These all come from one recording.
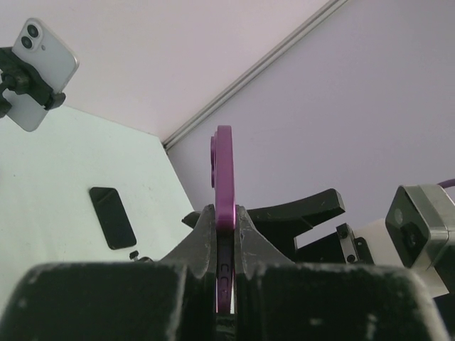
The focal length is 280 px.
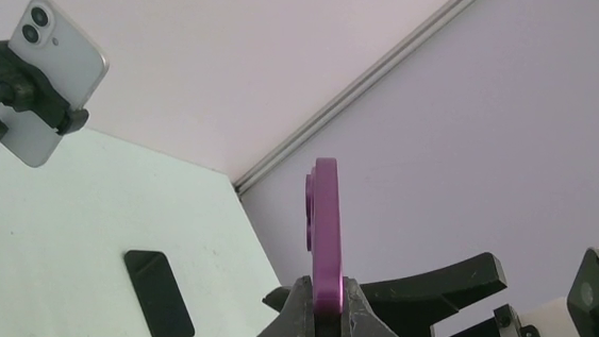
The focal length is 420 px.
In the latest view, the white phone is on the left.
